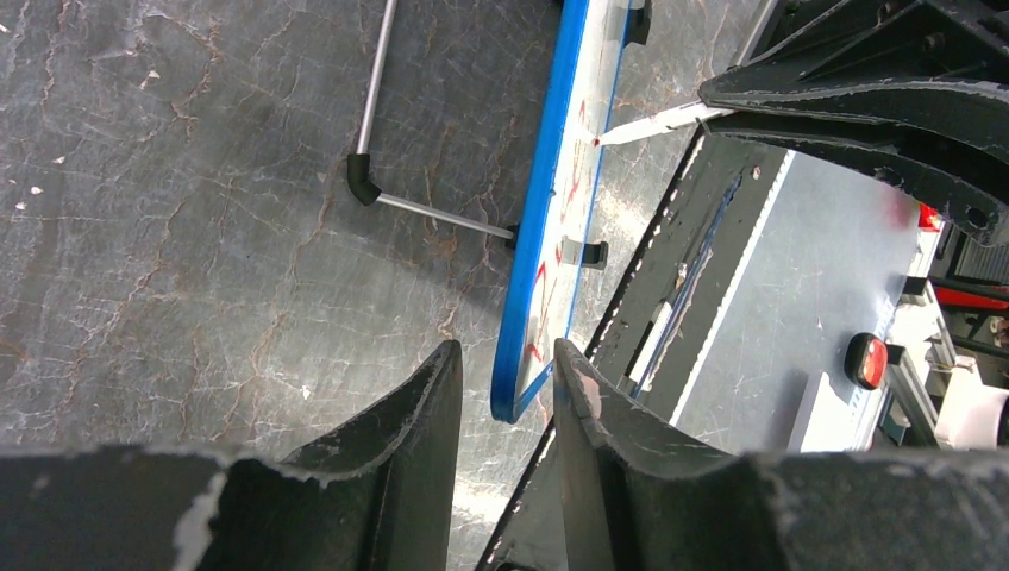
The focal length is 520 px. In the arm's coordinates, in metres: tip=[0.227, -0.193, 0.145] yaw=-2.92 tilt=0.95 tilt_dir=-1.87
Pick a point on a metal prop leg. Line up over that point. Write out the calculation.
Metal prop leg: at (365, 190)
Where the gripper would land: (506, 351)
Offset right in the picture ≈ 0.005 m (measured parallel to the ground, though from here the point appears left of the landing spot)
Offset up in the picture ≈ 0.056 m
Picture right, in the arm's axes = (cos(yaw), sin(yaw)) = (cos(-2.92), sin(-2.92)) = (-0.976, -0.220)
Picture up, in the arm's axes = (-sin(yaw), cos(yaw)) = (0.220, -0.976)
Move = offset right × picture right + offset up × picture up = 0.005 × (-0.976, -0.220) + 0.056 × (0.220, -0.976) = (0.007, -0.056) m
Goal = tip + move = (0.227, -0.193) + (0.007, -0.056) = (0.234, -0.249) m
Distance to move = √(0.007² + (-0.056)²) = 0.056 m
Lined up before moving (within 0.02 m)? 0.056 ≥ 0.02, so no
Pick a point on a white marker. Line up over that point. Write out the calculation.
White marker: at (695, 112)
Where the gripper would land: (506, 351)
Offset right in the picture ≈ 0.118 m
Offset up in the picture ≈ 0.087 m
Picture right, in the arm's axes = (cos(yaw), sin(yaw)) = (cos(-2.92), sin(-2.92)) = (-0.976, -0.220)
Picture up, in the arm's axes = (-sin(yaw), cos(yaw)) = (0.220, -0.976)
Move = offset right × picture right + offset up × picture up = 0.118 × (-0.976, -0.220) + 0.087 × (0.220, -0.976) = (-0.096, -0.111) m
Goal = tip + move = (0.227, -0.193) + (-0.096, -0.111) = (0.131, -0.304) m
Distance to move = √((-0.096)² + (-0.111)²) = 0.147 m
Lined up before moving (within 0.02 m)? 0.147 ≥ 0.02, so no
